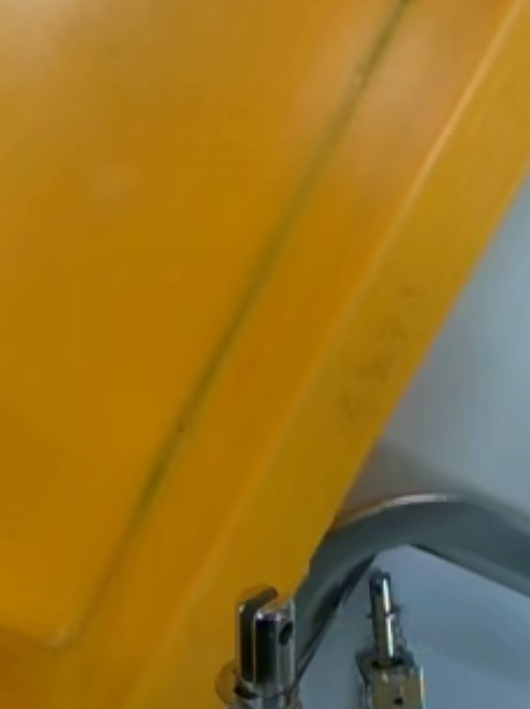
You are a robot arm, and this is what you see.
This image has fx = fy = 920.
I want to know how far the yellow bin at column 89, row 156 is from the camera. 19.7 cm
closest to cam between the point at column 289, row 205 and the point at column 361, row 421? the point at column 361, row 421
Can you tell me which is farther away, the point at column 421, row 435 or the point at column 426, row 242? the point at column 421, row 435
In three-dimensional space, how far apart are the point at column 94, row 270 and the point at column 361, row 421? 8.3 cm
How far away does the point at column 94, row 270 sit from the point where this was shot? 20.3 cm
For this image, determine the depth of the point at column 491, row 514. 19.3 cm
What's the camera depth reading for the point at column 31, row 370? 20.7 cm
